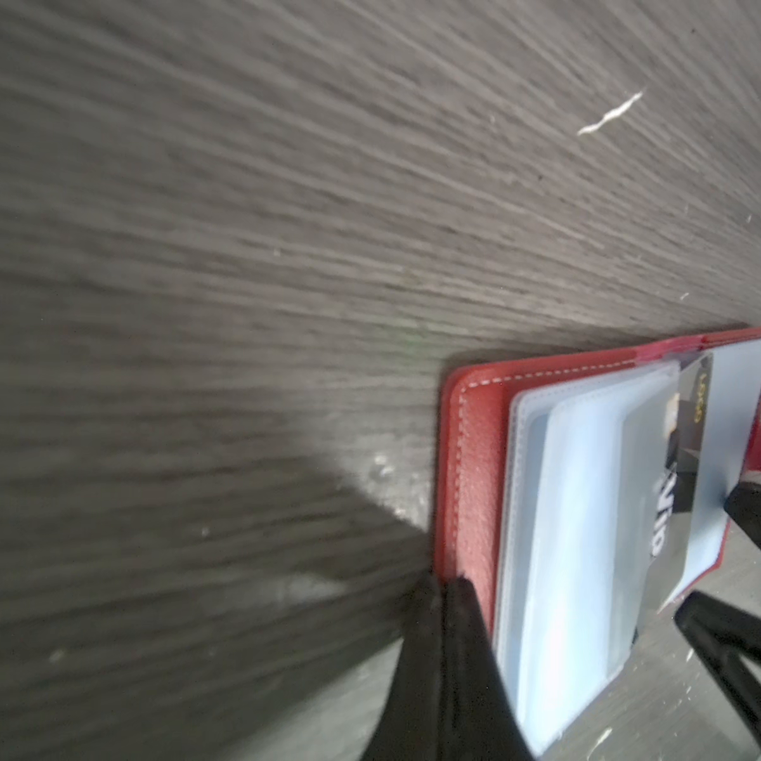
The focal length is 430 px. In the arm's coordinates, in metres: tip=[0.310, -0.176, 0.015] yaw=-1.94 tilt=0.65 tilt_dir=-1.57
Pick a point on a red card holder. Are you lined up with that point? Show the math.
Red card holder: at (482, 389)
Spot straight below the gripper: (431, 612)
Error right in the image ≈ 0.008 m
Error up in the image ≈ 0.048 m
Image right, in the arm's axes = (cos(yaw), sin(yaw)) = (cos(-1.94), sin(-1.94)) = (-0.361, -0.933)
Image up, in the arm's axes = (-sin(yaw), cos(yaw)) = (0.933, -0.361)
Move = error right * image right + error up * image up = 0.008 * (-0.361, -0.933) + 0.048 * (0.933, -0.361) = (0.042, -0.025) m
New position = tip + move = (0.310, -0.176) + (0.042, -0.025) = (0.352, -0.201) m
Distance to move = sqrt(0.042^2 + (-0.025)^2) = 0.049 m
Lined up (within 0.02 m)? 0.049 >= 0.02, so no
